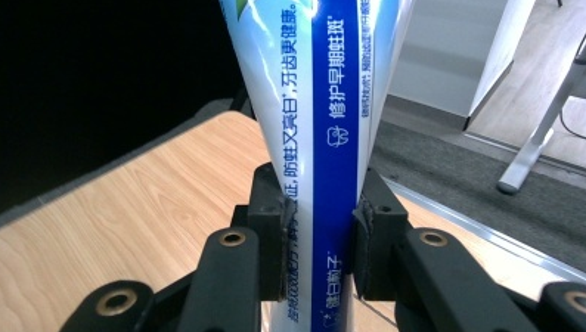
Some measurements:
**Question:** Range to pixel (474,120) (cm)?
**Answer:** around 154.7 centimeters

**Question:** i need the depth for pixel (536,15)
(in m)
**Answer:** around 2.483 meters

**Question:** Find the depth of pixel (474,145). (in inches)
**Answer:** around 55.7 inches

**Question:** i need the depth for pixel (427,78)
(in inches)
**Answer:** around 58.3 inches

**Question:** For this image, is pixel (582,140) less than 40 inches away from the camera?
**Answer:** nope

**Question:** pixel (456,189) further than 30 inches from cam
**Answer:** yep

